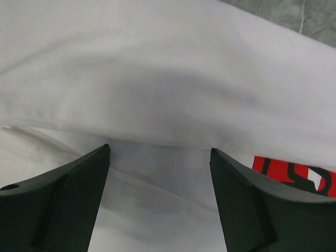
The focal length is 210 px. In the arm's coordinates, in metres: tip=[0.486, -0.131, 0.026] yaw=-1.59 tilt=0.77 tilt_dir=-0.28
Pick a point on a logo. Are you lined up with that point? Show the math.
Logo: at (294, 174)
Spot straight below the gripper: (156, 148)
Offset right in the image ≈ 0.128 m
Offset up in the image ≈ -0.031 m
Image right, in the arm's axes = (cos(yaw), sin(yaw)) = (cos(-1.59), sin(-1.59)) = (-0.019, -1.000)
Image up, in the arm's axes = (-sin(yaw), cos(yaw)) = (1.000, -0.019)
Move = offset right × image right + offset up × image up = 0.128 × (-0.019, -1.000) + (-0.031) × (1.000, -0.019) = (-0.033, -0.127) m
New position = tip + move = (0.486, -0.131) + (-0.033, -0.127) = (0.453, -0.258) m
Length of the move = √((-0.033)² + (-0.127)²) = 0.131 m
Lined up (within 0.02 m)? 0.131 ≥ 0.02, so no
